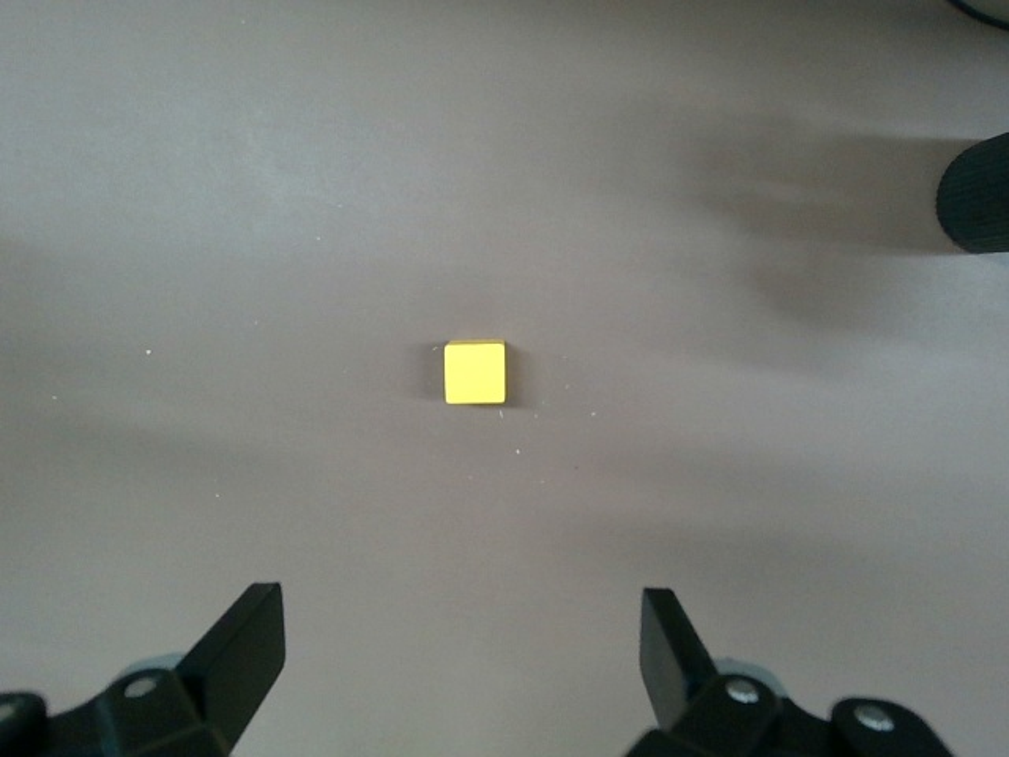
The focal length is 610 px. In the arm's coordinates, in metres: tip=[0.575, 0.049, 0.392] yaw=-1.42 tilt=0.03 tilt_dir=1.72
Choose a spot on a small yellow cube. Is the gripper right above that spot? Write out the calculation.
Small yellow cube: pixel (475, 363)
Spot straight below the gripper: (505, 396)
Gap right in the picture ≈ -0.023 m
Gap up in the picture ≈ 0.034 m
Picture right, in the arm's axes = (cos(yaw), sin(yaw)) = (cos(-1.42), sin(-1.42)) = (0.150, -0.989)
Picture up, in the arm's axes = (-sin(yaw), cos(yaw)) = (0.989, 0.150)
Move = gap right * picture right + gap up * picture up = -0.023 * (0.150, -0.989) + 0.034 * (0.989, 0.150) = (0.030, 0.028) m
New position = tip + move = (0.575, 0.049) + (0.030, 0.028) = (0.605, 0.077) m
Length of the move = sqrt(0.030^2 + 0.028^2) = 0.041 m
Lined up (within 0.02 m)? 0.041 >= 0.02, so no
